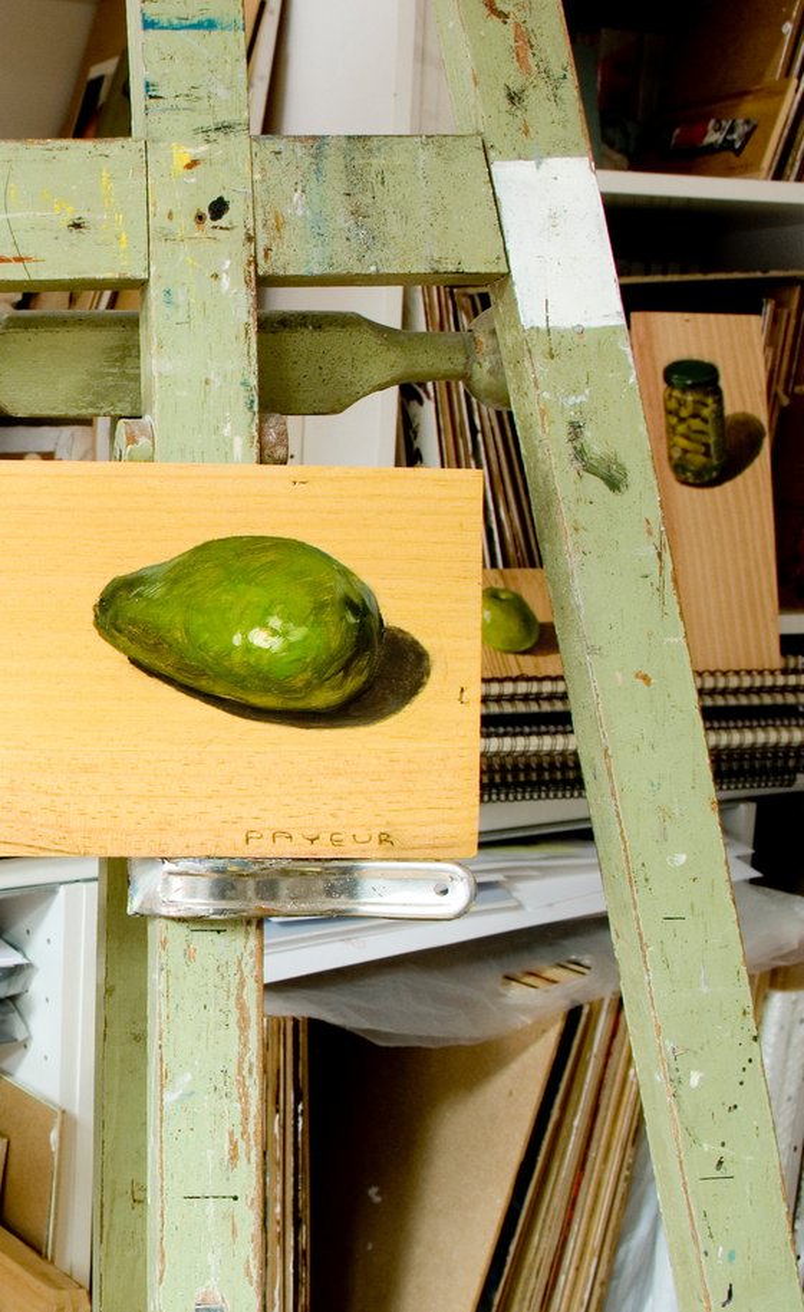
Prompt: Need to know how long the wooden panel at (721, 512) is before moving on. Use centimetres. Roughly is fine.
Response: My estimate is 21 cm.

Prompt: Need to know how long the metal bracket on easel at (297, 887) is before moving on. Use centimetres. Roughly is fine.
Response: My estimate is 12 cm.

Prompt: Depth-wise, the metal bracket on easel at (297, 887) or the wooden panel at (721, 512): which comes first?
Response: Looks like the metal bracket on easel.

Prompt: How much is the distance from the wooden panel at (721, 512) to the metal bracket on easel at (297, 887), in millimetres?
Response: My estimate is 640 mm.

